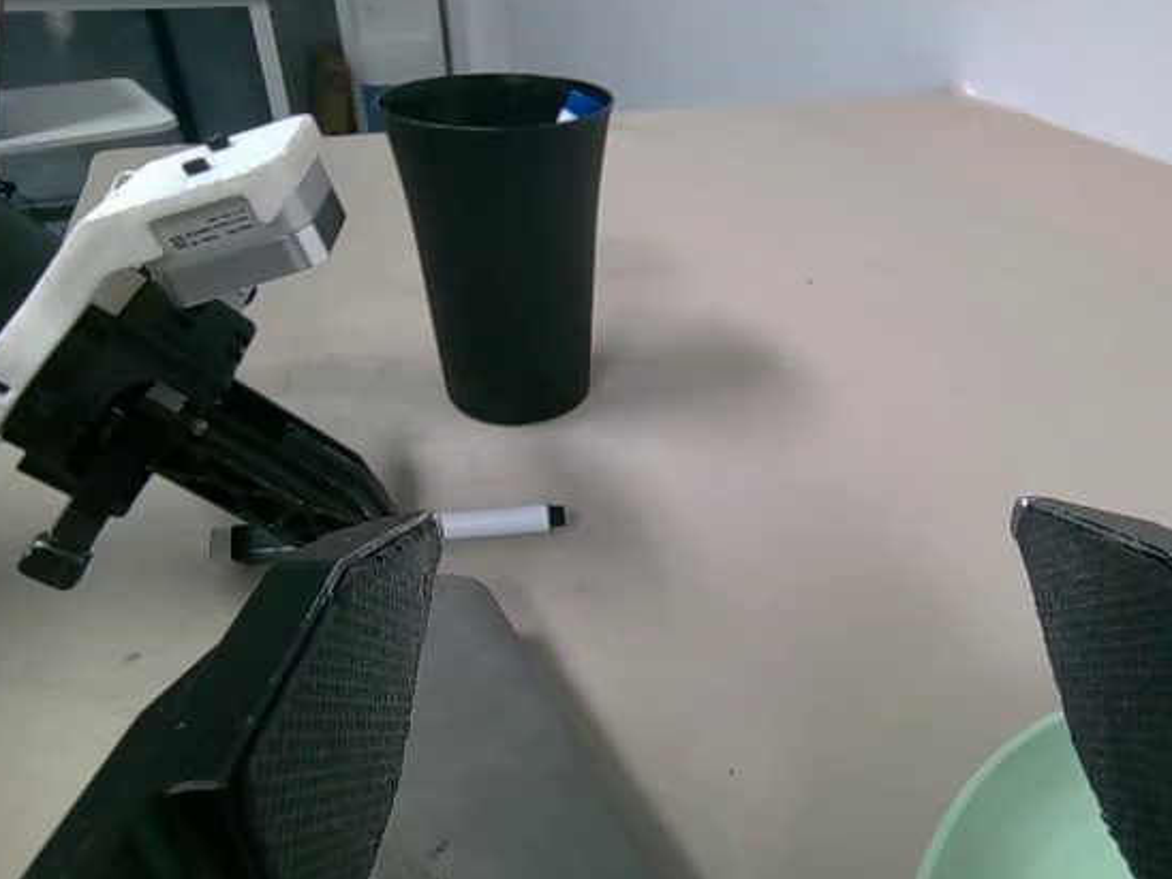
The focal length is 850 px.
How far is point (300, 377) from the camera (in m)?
0.362
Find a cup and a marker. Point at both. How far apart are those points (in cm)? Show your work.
Cup: pixel (499, 244), depth ~ 28.5 cm
Marker: pixel (490, 522), depth ~ 27.7 cm
Difference in the image plane ~ 9.4 cm
Depth difference = 28.5 - 27.7 = 0.8 cm
Distance = sqrt(difference in the image plane**2 + depth difference**2) = sqrt(9.4**2 + 0.8**2) = 9.4 cm
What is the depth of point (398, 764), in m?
0.087
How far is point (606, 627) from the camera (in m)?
0.247
